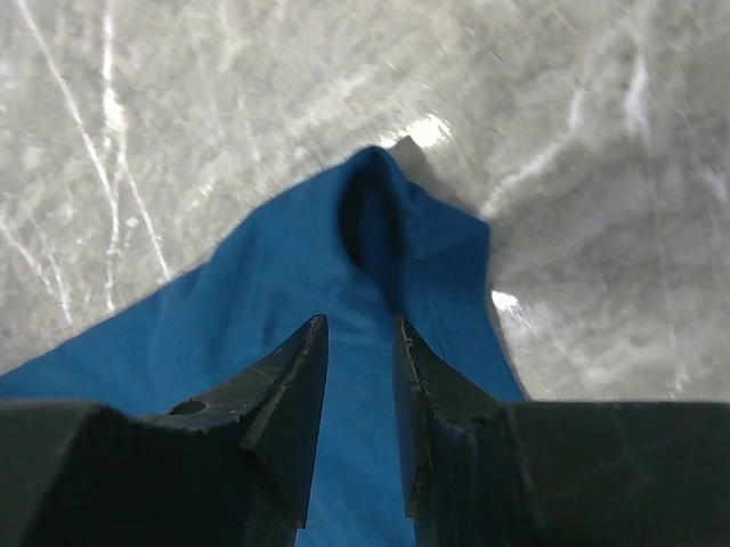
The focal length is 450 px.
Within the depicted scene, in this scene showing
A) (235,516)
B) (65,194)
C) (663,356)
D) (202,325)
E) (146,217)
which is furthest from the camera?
(65,194)

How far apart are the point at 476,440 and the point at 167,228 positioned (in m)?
0.219

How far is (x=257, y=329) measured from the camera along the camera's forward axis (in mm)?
202

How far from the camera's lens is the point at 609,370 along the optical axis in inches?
6.25

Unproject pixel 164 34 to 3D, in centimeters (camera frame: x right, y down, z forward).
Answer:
(-8.7, -9.8, 18.3)

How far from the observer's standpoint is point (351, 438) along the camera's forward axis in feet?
0.699

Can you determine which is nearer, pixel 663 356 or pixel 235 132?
pixel 663 356

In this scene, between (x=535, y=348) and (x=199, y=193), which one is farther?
(x=199, y=193)

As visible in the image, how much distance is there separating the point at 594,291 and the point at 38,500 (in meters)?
0.156

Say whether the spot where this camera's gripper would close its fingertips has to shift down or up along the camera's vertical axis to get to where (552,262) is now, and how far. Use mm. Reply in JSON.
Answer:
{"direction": "up", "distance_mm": 21}

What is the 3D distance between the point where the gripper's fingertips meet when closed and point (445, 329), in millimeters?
41

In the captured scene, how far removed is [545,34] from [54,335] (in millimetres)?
344

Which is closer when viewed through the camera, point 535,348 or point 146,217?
point 535,348

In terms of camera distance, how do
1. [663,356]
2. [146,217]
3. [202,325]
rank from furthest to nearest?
[146,217] → [202,325] → [663,356]

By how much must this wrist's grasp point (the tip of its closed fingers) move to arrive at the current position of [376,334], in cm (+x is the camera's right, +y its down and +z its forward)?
(0.6, 0.7, 3.2)

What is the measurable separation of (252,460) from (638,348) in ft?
0.457

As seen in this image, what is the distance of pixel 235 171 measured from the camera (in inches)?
7.63

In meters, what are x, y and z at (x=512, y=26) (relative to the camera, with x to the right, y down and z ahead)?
(0.042, -0.073, 0.133)

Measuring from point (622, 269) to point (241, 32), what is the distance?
162mm

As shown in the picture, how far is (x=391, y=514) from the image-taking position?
8.54 inches

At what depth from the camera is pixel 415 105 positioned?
0.503 feet

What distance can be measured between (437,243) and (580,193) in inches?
1.94

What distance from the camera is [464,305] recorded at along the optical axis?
0.555 ft

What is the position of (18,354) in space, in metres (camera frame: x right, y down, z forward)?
(-0.272, 0.064, 0.339)

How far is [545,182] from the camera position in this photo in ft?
0.477

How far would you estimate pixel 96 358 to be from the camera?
282 mm

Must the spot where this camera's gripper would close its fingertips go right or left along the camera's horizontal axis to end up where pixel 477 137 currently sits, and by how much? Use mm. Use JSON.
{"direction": "right", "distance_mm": 40}
